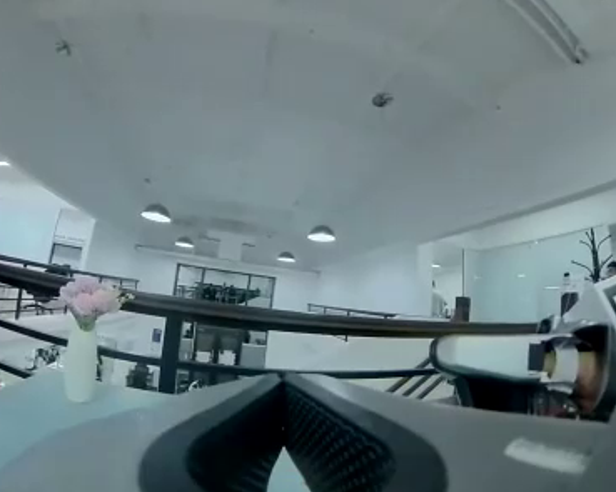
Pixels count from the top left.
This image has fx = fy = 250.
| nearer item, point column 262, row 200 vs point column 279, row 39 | point column 279, row 39 |
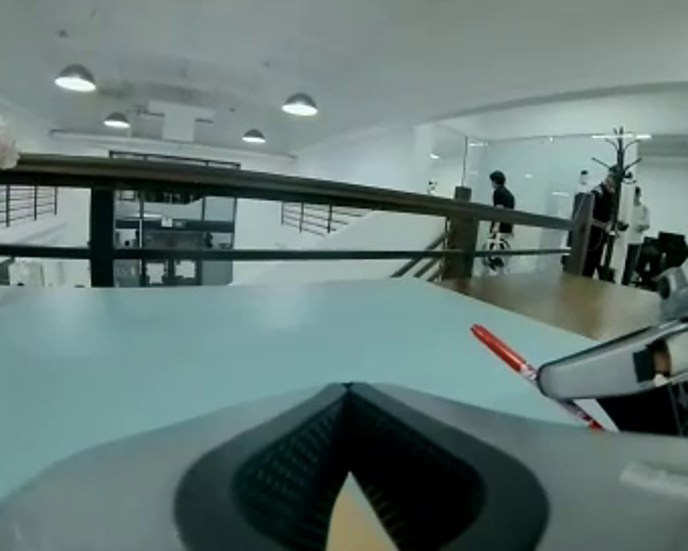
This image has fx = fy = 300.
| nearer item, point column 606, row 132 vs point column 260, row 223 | point column 606, row 132 |
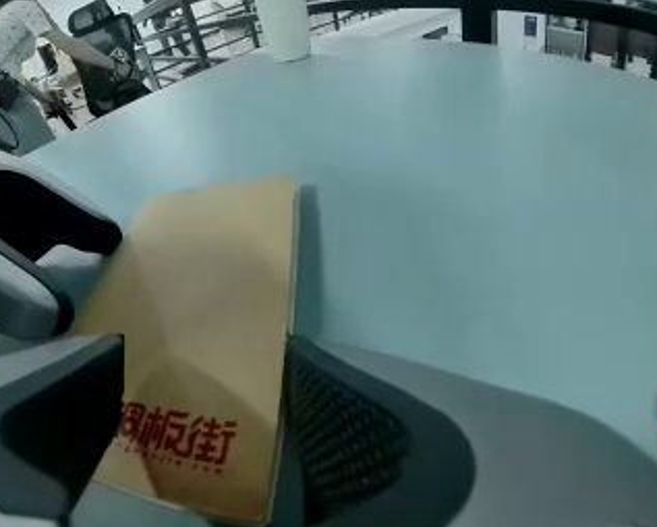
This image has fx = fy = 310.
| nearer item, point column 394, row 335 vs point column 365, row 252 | point column 394, row 335 |
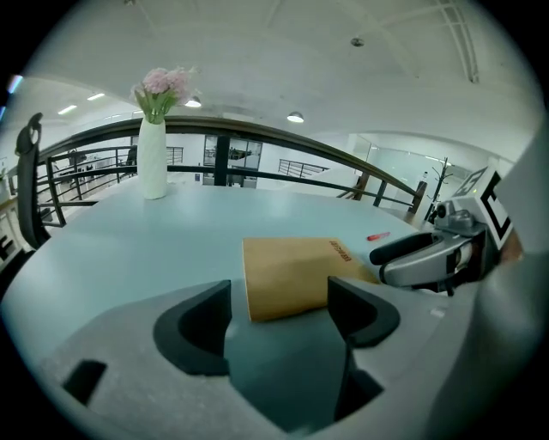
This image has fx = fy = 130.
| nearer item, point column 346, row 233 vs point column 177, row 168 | point column 346, row 233 |
